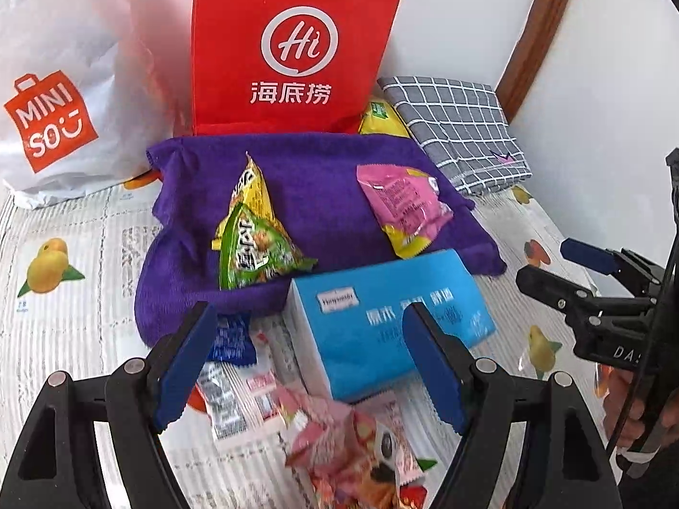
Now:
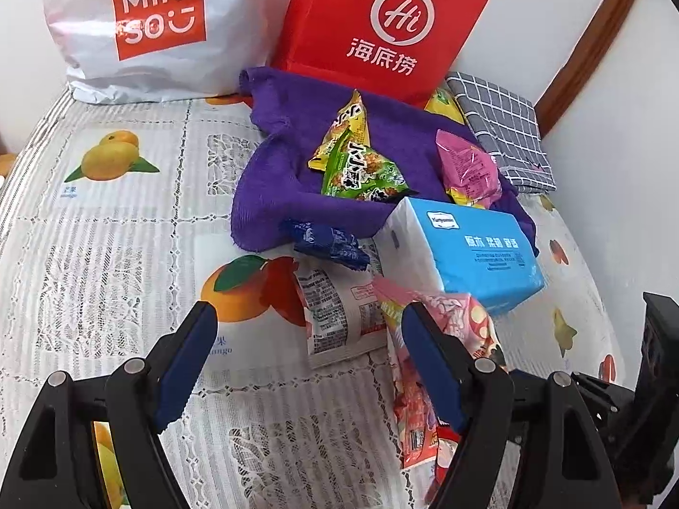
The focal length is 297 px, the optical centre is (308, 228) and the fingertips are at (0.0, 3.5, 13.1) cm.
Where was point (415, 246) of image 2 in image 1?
[305, 337]
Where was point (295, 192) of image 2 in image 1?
[181, 295]
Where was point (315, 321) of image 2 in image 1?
[216, 412]
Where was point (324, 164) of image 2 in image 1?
[221, 246]
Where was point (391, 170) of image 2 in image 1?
[280, 247]
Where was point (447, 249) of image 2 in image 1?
[339, 338]
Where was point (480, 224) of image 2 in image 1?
[393, 288]
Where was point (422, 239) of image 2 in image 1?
[309, 331]
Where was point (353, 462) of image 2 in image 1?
out of view
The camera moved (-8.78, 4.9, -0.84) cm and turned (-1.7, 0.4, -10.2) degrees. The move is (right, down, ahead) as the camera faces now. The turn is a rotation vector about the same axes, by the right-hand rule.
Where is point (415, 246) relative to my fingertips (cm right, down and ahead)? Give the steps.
In image 1: (305, 337)
Lens distortion: small
Corrected for the turn = (305, 337) rotated by (1.7, -0.4, 10.2) degrees = (285, 325)
Disparity in x = 285 − 415 = -130 px
Pixels from centre = 285 − 308 = -23 px
Depth = (focal length × move right − pixels from centre × move ahead) ÷ disparity = (297 × (-8.78) − (-23) × (-0.84)) ÷ (-130) = (-2607.66 − 19.32) ÷ (-130) = -2626.98 ÷ (-130) = 20.2 cm
Right of the camera ≈ 7.6 cm
Down from the camera ≈ 1.3 cm
From the fingertips = (right, down, depth) − fingertips = (7.6, 1.3, 20.2) − (0.0, 3.5, 13.1) = (7.6, -2.2, 7.1) cm
If I closed now, would that point be between the fingertips? no
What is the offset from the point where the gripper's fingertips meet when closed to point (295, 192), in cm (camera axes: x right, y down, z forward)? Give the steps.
In image 1: (181, 295)
Lens distortion: too large to triangulate
Depth by eye ≈ 19.8 cm
Right of the camera = (x − centre x) × depth ÷ focal length = (295 − 308) × 19.8 ÷ 297 = -0.9 cm
Down from the camera = (y − centre y) × depth ÷ focal length = (192 − 228) × 19.8 ÷ 297 = -2.4 cm
From the fingertips = (right, down, depth) − fingertips = (-0.9, -2.4, 19.8) − (0.0, 3.5, 13.1) = (-0.9, -5.9, 6.7) cm
If I closed now, would that point be between the fingertips? no
